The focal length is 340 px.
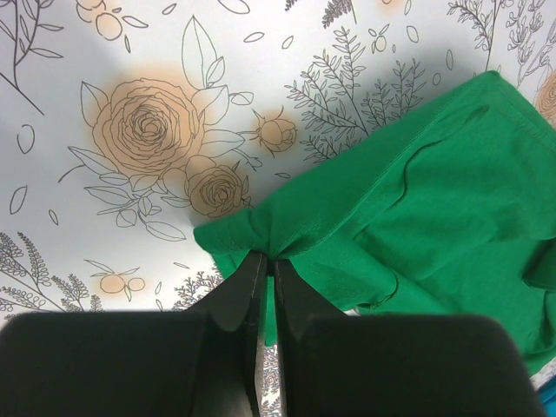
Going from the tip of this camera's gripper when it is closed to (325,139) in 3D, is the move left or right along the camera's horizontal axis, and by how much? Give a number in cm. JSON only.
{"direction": "right", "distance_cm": 2.9}

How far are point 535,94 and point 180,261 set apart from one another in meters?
0.25

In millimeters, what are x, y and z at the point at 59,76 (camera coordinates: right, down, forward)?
(-73, -46, 116)

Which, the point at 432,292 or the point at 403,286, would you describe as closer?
the point at 403,286

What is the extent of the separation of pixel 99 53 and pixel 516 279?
1.354 ft

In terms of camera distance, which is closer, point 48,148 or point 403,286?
point 48,148

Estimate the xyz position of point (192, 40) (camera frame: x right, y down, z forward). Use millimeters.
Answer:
(-30, -64, 127)

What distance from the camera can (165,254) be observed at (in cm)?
16.7

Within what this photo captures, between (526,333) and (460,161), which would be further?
(526,333)

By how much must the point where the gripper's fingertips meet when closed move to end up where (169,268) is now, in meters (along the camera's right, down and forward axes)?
(-0.050, 0.010, 0.022)

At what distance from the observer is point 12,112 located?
0.379 ft

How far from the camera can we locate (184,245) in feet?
0.55

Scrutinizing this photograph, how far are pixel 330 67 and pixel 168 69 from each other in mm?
72

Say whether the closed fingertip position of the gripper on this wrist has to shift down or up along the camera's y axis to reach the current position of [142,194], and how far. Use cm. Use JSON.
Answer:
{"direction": "up", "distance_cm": 2.6}

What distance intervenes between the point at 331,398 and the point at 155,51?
0.13 metres

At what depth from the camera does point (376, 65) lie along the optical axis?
6.47 inches

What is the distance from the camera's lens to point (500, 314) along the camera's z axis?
0.38 metres

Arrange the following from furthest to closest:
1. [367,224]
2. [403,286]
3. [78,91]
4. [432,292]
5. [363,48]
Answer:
[432,292], [403,286], [367,224], [363,48], [78,91]

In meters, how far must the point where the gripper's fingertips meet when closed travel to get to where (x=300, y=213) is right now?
0.03

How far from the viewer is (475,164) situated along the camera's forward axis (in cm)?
23.3

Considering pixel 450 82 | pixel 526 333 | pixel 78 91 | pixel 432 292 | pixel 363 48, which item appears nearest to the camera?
pixel 78 91

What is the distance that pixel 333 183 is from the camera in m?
0.17

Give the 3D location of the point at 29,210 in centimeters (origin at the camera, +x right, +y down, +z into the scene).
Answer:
(-9.5, 0.0, 13.2)

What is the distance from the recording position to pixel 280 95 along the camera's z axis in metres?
0.15

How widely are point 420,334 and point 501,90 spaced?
0.22 meters

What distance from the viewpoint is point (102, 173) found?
0.14 metres

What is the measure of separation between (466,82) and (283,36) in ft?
0.35
